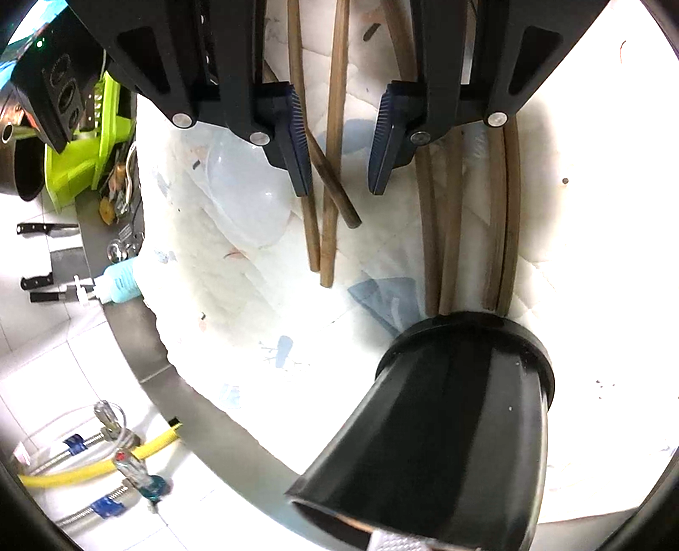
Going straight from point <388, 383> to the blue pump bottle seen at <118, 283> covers 44.7 cm.
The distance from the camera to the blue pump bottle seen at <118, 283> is 32.1 cm.
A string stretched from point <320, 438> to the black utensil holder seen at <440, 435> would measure 20.1 cm.
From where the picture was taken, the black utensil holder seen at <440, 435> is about 6.2 cm away.
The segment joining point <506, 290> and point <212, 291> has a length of 25.9 cm.
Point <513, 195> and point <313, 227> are 11.0 cm apart.
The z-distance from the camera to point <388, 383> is 10.6 cm.
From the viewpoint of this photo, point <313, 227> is 15.5 cm away.
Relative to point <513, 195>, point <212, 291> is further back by 15.9 cm.
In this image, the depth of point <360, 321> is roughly 16.1 cm.
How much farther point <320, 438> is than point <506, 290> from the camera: 10.7 cm.
